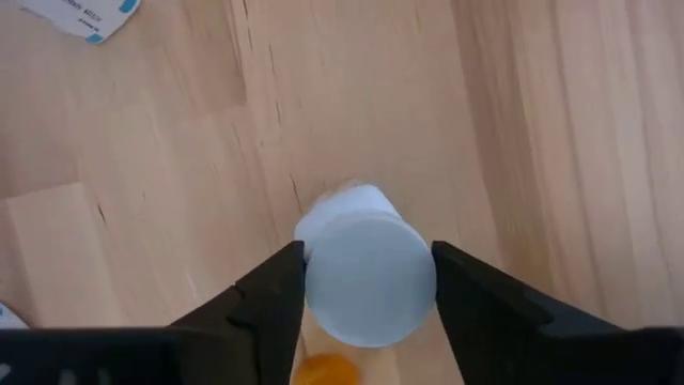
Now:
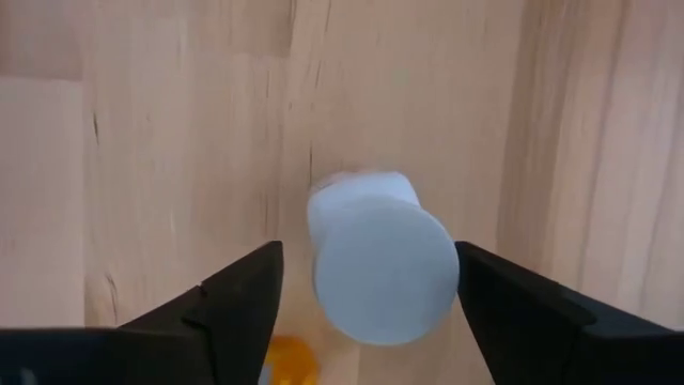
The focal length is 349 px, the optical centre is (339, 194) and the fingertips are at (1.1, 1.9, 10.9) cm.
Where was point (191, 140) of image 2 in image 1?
[185, 201]
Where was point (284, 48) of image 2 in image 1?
[241, 97]
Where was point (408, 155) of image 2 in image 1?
[384, 162]
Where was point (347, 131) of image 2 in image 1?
[320, 153]
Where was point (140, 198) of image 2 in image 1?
[156, 264]
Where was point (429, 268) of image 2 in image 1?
[404, 271]
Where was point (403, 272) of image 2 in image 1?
[382, 280]
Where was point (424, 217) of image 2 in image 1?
[395, 223]
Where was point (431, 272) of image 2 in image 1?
[407, 274]
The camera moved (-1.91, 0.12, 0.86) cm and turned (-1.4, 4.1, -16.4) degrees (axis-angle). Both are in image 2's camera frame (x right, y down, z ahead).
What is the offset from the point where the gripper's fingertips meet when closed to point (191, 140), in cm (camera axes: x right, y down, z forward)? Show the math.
Match in image 1: (185, 201)
Lens distortion: small
With the camera's turn undone = (185, 201) rotated by (1.4, -4.1, 16.4) degrees = (160, 144)
Parallax in x = 160 − 191 = -31 px
Pixels from centre = 160 − 339 = -179 px
Depth = (focal length × move right − pixels from centre × move ahead) ÷ parallax = (349 × (-1.91) − (-179) × 0.86) ÷ (-31) = (-666.59 − (-153.94)) ÷ (-31) = -512.65 ÷ (-31) = 16.5 cm
Right of the camera = (x − centre x) × depth ÷ focal length = (191 − 339) × 16.5 ÷ 349 = -7.0 cm
Down from the camera = (y − centre y) × depth ÷ focal length = (140 − 194) × 16.5 ÷ 349 = -2.6 cm
Offset = (right, down, depth) − fingertips = (-7.0, -2.6, 16.5) − (1.1, 1.9, 10.9) = (-8.1, -4.5, 5.6) cm
Between the fingers? no
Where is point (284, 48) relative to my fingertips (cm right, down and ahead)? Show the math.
Match in image 1: (241, 97)
Lens distortion: small
With the camera's turn undone = (241, 97) rotated by (1.4, -4.1, 16.4) degrees = (247, 58)
Parallax in x = 247 − 284 = -37 px
Pixels from centre = 247 − 339 = -92 px
Depth = (focal length × move right − pixels from centre × move ahead) ÷ parallax = (349 × (-1.91) − (-92) × 0.86) ÷ (-37) = (-666.59 − (-79.12)) ÷ (-37) = -587.47 ÷ (-37) = 15.9 cm
Right of the camera = (x − centre x) × depth ÷ focal length = (284 − 339) × 15.9 ÷ 349 = -2.5 cm
Down from the camera = (y − centre y) × depth ÷ focal length = (48 − 194) × 15.9 ÷ 349 = -6.7 cm
Offset = (right, down, depth) − fingertips = (-2.5, -6.7, 15.9) − (1.1, 1.9, 10.9) = (-3.6, -8.6, 5.0) cm
Between the fingers? no
